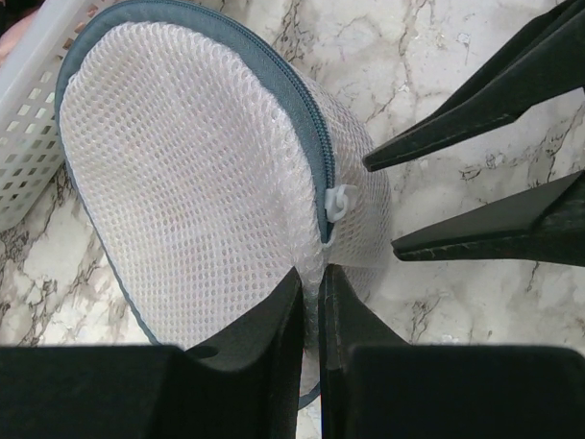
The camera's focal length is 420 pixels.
Prompt: Camera-to-laundry bag near 193,168 range, in centimetres? Roughly is fine. Say it as you would aloud.
Response: Sixteen centimetres.

Prompt: Determine the additional camera distance of the spot at 85,310 over the spot at 396,172. (Unit: centimetres) Roughly is fine. Say it as you would aloud.
Response: Five centimetres.

Prompt: How far does the camera sit from the spot at 557,241, in centimetres? Roughly is fine. Say it as you would aloud.
Response: Ten centimetres.

Prompt: From the camera, how far is the spot at 542,75, in centimetres? Roughly is fine. Say it as you would aloud.
Response: Nine centimetres.

Prompt: So which is further, the spot at 110,275 or the spot at 207,324?
Response: The spot at 110,275.

Prompt: How far does the camera sit from the spot at 541,45, in centimetres? Roughly is fine. Say it as you would aloud.
Response: Nine centimetres.

Prompt: Taking depth into account, what's the distance between the laundry bag near 193,168 and the spot at 541,45, in centimetres? Roughly is fine. Say it as you would aloud.
Response: Twelve centimetres.

Prompt: what's the real distance the spot at 396,172 to the spot at 207,324
(Unit: centimetres) Roughly is fine. Say it as you would aloud.
Response: Fifteen centimetres.

